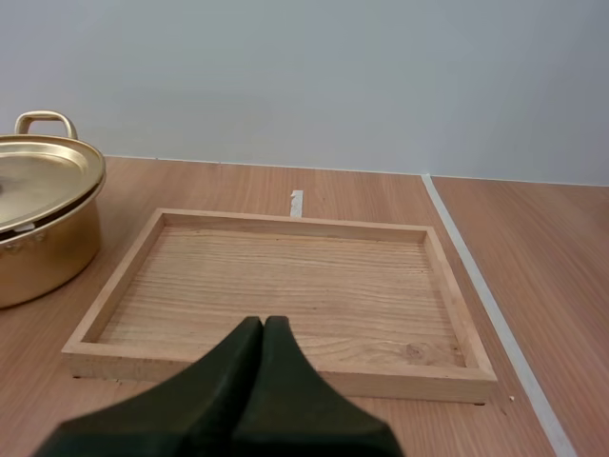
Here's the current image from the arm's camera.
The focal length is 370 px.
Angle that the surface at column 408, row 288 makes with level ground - 0°
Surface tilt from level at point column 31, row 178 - 9°
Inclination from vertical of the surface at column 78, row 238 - 13°
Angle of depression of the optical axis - 36°
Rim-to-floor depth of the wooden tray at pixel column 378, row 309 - 1.6 cm
